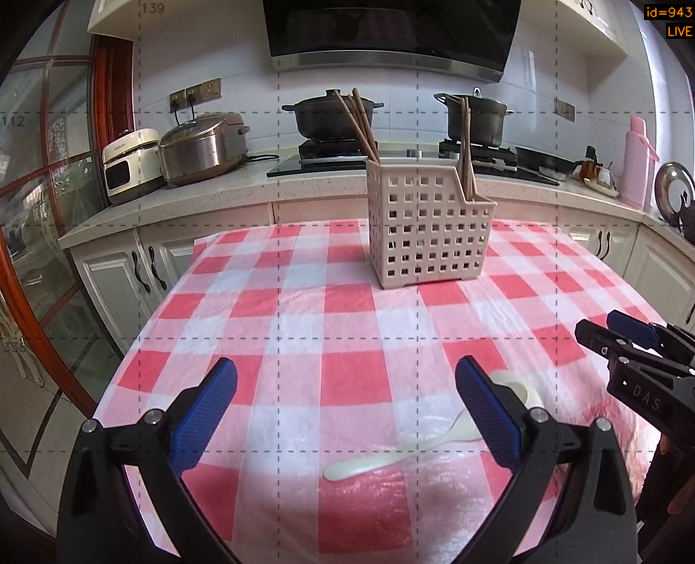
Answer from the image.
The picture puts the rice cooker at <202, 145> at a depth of 61.4 cm.
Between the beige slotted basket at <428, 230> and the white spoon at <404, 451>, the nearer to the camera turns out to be the white spoon.
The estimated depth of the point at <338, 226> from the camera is 51.9 cm.
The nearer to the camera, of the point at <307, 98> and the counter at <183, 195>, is the counter at <183, 195>.
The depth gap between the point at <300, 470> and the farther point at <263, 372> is 7.5 cm.
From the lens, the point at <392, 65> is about 74.3 cm away.
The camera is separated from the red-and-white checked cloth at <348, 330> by 26.9 cm.
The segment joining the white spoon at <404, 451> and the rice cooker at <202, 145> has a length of 82.4 cm.
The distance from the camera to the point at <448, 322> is 26.9 cm.
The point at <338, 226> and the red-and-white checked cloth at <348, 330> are 29.9 cm apart.
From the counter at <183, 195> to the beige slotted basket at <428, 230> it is 54.7 cm.
